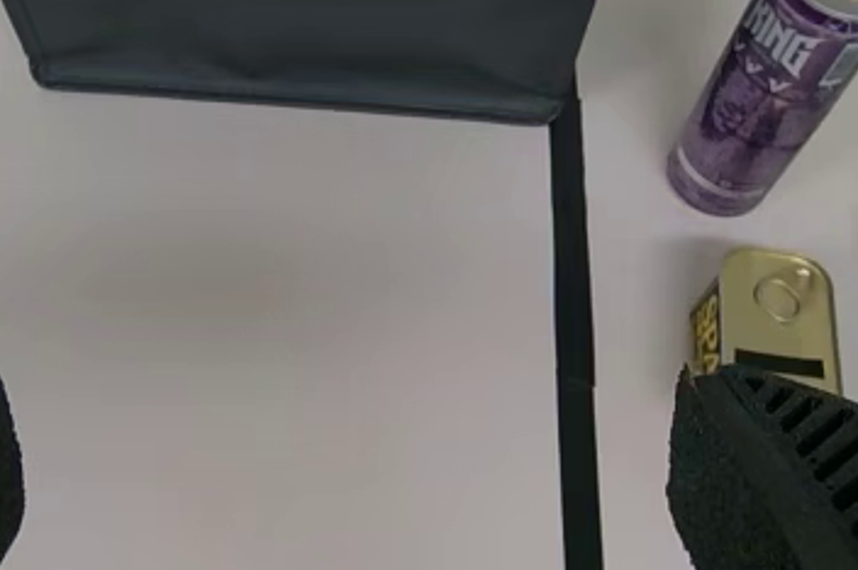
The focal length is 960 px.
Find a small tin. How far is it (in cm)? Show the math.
Position in the image: (766, 313)
Edge pixels: (697, 306), (835, 326)
Span in the image = √((835 − 697)² + (326 − 306)²) = 139 px
True span ≈ 6.3 cm
Depth = focal length × true span / span in the image = 960 × 6.3 / 139 = 43.5 cm
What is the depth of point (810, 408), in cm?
10.2
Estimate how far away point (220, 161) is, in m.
0.51
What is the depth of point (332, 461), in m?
0.45
